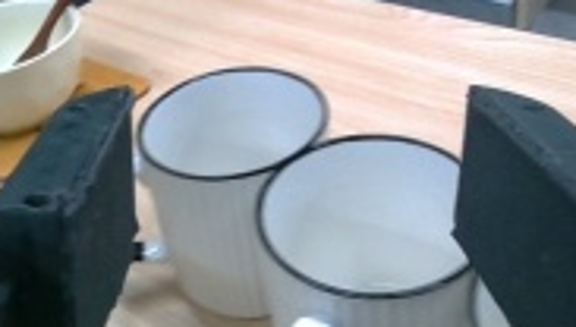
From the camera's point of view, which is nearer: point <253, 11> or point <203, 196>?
Point <203, 196>

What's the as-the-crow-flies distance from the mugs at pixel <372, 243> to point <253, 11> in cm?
36 cm

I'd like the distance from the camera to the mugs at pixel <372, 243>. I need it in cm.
31 cm

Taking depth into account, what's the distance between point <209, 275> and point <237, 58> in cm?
26 cm

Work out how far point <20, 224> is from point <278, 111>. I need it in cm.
28 cm

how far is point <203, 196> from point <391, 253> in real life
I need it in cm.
9 cm

